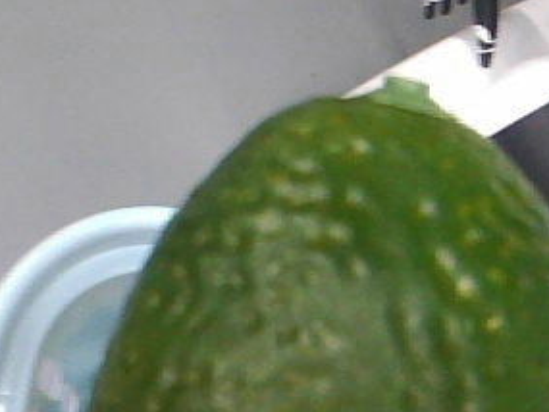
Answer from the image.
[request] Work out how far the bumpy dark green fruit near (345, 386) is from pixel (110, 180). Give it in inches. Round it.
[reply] Just about 45in.
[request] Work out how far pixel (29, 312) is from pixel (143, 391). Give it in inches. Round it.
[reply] Just about 8in.
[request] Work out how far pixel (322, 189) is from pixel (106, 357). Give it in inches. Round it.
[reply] Just about 1in.
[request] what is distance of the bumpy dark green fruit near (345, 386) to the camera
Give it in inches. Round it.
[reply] The depth is 3in.
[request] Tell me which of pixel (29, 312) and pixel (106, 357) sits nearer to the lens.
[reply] Pixel (106, 357) sits closer.
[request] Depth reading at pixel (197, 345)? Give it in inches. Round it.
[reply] Estimated at 3in.
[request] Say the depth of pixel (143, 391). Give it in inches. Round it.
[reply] 3in from the camera.
